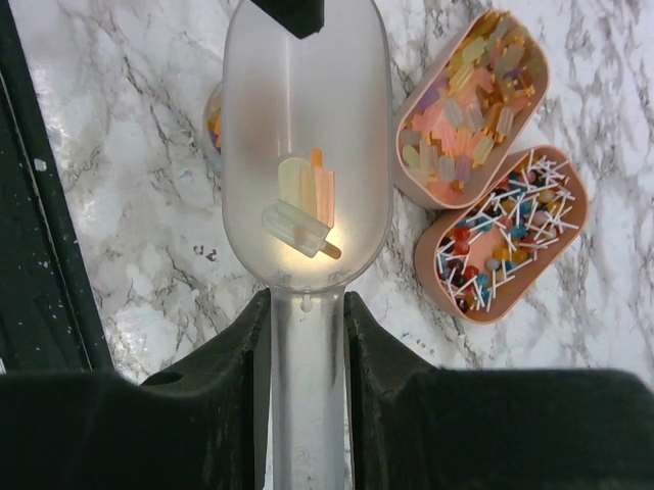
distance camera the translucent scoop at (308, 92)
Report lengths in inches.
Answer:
6.0 in or so.
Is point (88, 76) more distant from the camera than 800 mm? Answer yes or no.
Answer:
No.
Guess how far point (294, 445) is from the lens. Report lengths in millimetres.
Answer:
It's 130 mm away.
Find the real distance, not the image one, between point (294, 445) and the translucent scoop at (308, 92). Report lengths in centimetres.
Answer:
Best guess: 12.6 cm.
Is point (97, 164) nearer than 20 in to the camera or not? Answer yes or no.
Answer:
Yes.
